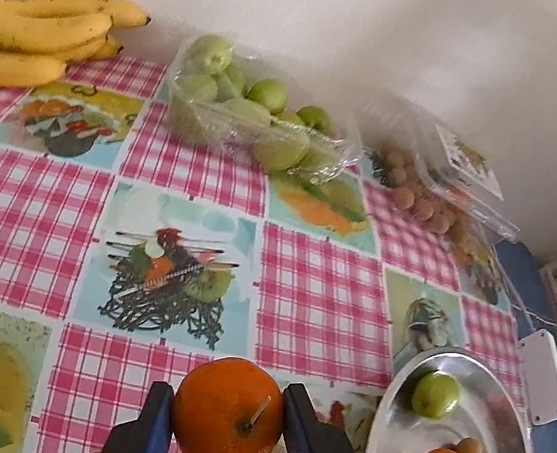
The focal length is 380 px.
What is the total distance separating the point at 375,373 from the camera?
0.28m

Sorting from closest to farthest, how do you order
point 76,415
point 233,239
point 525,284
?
point 76,415, point 233,239, point 525,284

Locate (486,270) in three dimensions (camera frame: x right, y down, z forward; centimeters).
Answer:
(29.6, 4.8, 47.5)

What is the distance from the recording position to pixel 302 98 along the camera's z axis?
1.329 ft

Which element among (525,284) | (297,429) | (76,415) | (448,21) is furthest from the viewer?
(525,284)

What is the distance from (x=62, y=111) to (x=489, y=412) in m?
0.50

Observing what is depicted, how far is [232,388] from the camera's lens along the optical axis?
99 mm

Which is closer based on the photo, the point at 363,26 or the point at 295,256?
the point at 295,256

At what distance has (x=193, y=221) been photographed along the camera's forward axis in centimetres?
28.2

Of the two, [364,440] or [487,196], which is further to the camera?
[487,196]

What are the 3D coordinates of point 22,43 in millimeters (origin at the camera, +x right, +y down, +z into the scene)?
(-229, -189, 267)

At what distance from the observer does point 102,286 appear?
0.22 m

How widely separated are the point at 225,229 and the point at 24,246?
15.0 cm

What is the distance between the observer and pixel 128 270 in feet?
0.77

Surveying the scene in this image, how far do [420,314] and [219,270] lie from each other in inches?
8.05

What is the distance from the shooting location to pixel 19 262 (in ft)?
0.65

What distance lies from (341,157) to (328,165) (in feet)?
0.05

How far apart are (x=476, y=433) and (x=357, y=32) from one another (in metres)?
0.44

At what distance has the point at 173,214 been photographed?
0.28m

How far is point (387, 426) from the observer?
0.819ft

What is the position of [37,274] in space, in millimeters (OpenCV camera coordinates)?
(-151, 26, 201)

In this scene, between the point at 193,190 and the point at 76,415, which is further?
the point at 193,190

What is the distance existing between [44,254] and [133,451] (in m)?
0.19
